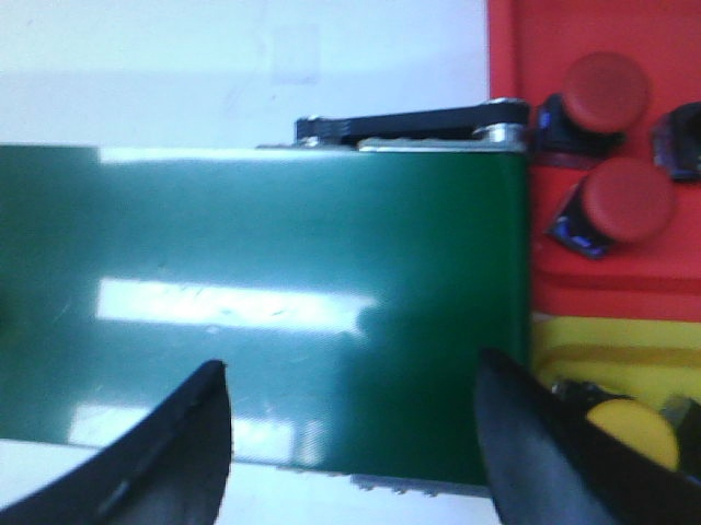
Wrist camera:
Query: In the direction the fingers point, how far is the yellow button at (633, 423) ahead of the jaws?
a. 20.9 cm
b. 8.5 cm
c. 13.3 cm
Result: b
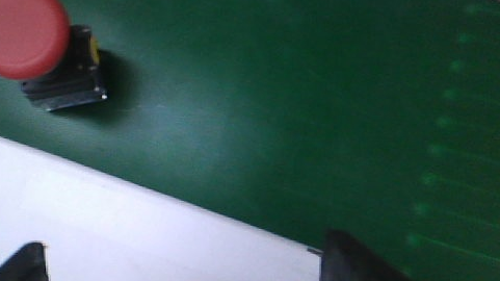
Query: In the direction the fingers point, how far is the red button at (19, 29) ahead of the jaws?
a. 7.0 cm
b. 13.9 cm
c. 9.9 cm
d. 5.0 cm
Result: c
